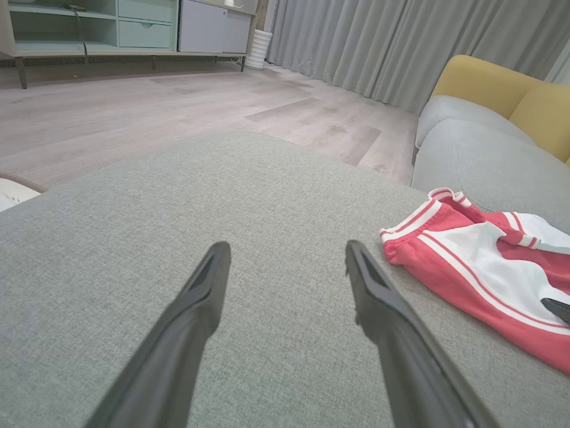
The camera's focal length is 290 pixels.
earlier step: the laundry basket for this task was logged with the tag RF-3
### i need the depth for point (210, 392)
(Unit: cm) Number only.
15.3

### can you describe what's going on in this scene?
a two-fingered gripper is over a grey fabric surface in what looks like a living room, with a crumpled piece of clothing lying on the right. behind it there's a sofa, a low cabinet on legs, a pale wood floor and long curtains.

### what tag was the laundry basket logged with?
it was RF-3

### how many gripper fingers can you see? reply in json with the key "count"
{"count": 2}

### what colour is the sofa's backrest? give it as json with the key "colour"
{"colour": "yellow"}

